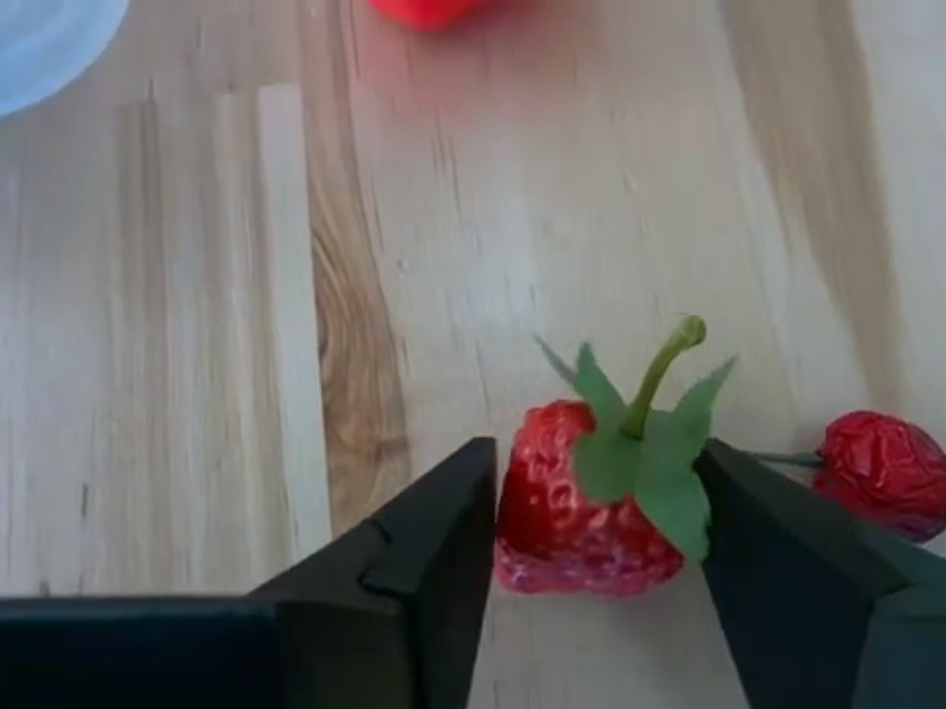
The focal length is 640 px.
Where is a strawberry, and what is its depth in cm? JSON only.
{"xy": [606, 501], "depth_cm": 9.0}
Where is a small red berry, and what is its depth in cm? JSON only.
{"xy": [889, 475], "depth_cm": 9.8}
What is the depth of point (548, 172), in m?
0.13
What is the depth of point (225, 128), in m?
0.13
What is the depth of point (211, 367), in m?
0.12
